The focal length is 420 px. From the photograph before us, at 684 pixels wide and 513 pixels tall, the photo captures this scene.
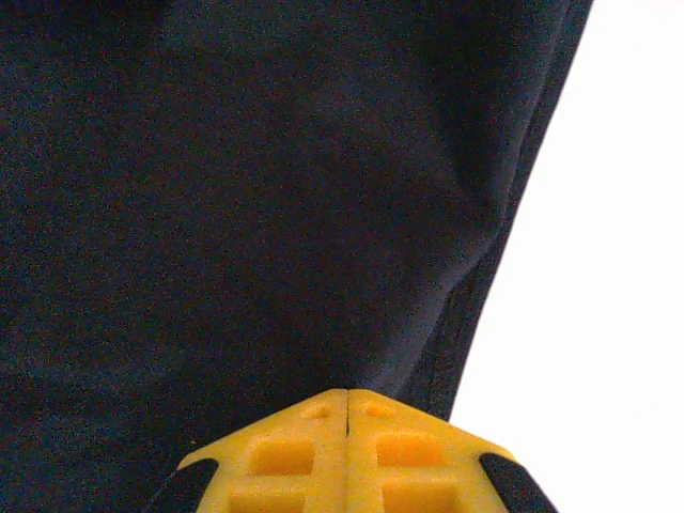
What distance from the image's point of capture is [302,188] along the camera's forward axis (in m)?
0.14

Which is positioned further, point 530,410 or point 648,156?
point 648,156

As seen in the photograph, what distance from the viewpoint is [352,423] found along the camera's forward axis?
0.07m

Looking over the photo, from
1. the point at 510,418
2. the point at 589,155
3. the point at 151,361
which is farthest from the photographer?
the point at 589,155

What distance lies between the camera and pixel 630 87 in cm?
21.2

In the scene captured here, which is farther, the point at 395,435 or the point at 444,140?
the point at 444,140

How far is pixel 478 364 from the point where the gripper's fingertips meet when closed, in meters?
0.09

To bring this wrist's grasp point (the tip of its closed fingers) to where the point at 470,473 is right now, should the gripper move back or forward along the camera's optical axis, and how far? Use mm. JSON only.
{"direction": "back", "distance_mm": 34}

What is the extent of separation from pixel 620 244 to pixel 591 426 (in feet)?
0.27

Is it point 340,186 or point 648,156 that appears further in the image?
point 648,156

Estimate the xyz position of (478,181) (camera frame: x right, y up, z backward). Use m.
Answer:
(0.047, 0.026, -0.145)

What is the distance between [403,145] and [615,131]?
0.13 metres

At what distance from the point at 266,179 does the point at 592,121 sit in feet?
0.54

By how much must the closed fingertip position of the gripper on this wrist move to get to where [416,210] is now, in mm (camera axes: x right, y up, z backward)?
(24, 51, -50)

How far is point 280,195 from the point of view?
14.1cm

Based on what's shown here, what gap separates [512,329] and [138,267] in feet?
0.48

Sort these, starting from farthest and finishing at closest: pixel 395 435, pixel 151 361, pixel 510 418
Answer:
1. pixel 510 418
2. pixel 151 361
3. pixel 395 435

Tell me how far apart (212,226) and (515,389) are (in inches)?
5.24

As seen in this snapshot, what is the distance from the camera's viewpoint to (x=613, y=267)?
18.8cm

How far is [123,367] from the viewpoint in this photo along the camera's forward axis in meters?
0.13

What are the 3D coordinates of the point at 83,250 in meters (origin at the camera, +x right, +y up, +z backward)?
(-0.086, 0.002, -0.139)

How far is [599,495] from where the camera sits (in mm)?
164

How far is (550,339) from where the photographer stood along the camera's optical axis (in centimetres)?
17.6

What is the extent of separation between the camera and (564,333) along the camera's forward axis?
17.7cm

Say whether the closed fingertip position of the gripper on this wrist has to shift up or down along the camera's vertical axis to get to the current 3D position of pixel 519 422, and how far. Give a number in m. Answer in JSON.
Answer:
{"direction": "down", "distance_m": 0.031}

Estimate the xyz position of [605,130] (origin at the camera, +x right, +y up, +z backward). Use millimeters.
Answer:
(129, 61, -204)

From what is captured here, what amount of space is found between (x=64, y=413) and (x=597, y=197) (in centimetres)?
22.9
